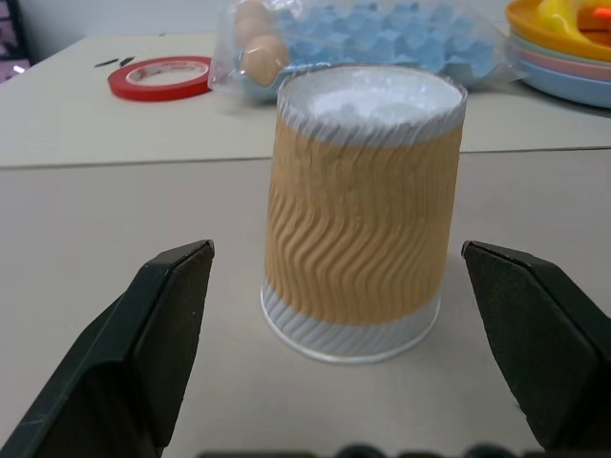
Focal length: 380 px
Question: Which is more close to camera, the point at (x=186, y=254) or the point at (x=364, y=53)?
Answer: the point at (x=186, y=254)

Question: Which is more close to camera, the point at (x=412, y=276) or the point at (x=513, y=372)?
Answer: the point at (x=513, y=372)

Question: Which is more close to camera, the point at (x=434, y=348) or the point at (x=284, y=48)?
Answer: the point at (x=434, y=348)

